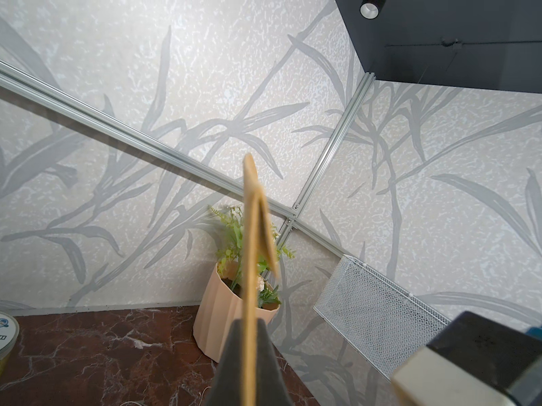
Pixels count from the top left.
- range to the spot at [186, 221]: 619 mm
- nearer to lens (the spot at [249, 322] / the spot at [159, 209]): the spot at [249, 322]
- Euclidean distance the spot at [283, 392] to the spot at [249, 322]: 21 mm
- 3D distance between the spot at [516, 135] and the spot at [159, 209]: 921 mm
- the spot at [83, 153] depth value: 398 mm
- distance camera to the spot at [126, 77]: 401 mm
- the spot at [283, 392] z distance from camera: 61 mm
